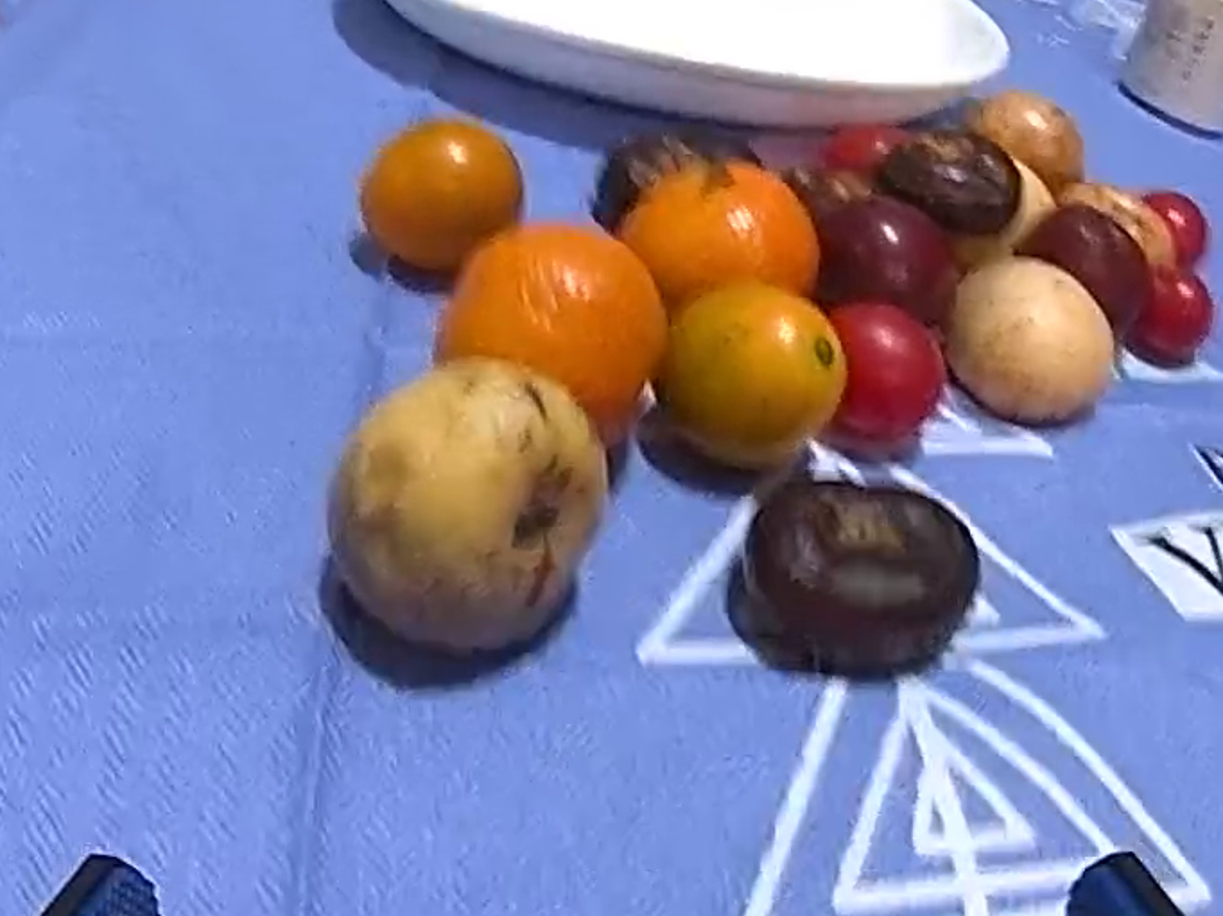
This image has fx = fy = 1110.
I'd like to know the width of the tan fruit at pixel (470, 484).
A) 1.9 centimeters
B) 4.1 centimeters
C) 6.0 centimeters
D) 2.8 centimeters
B
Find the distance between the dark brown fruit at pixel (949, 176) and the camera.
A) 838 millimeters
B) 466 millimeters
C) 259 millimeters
C
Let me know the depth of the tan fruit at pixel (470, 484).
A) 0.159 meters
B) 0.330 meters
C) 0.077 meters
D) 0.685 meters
A
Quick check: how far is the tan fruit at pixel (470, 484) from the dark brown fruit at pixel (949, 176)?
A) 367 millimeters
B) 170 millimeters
B
